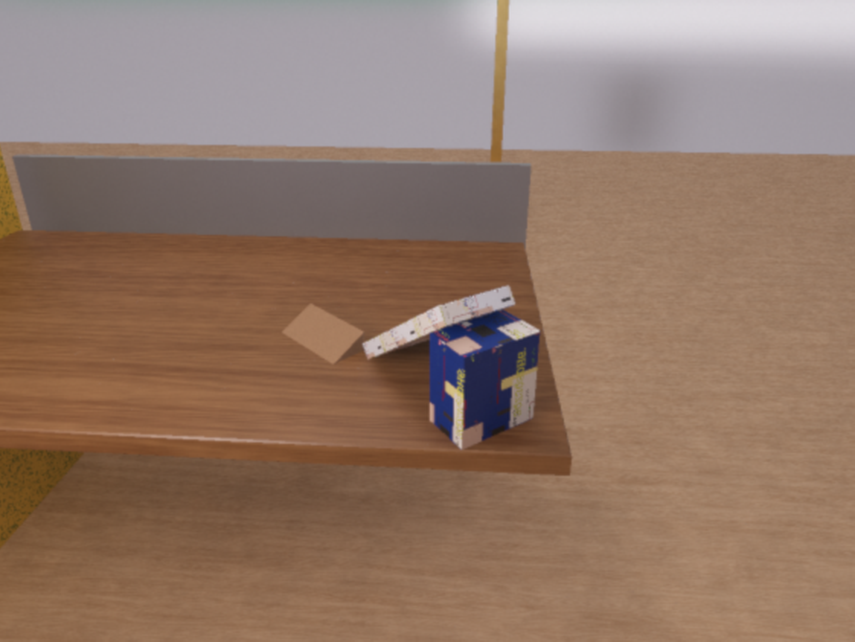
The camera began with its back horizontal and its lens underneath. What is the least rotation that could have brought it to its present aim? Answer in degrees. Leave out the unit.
62
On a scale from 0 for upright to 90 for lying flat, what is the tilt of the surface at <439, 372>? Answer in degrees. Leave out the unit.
0
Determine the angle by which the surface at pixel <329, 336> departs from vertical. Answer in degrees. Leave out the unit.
62
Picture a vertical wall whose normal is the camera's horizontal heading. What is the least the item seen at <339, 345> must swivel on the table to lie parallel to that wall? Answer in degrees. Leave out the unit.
45
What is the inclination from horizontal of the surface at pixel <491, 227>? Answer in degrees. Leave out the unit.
90
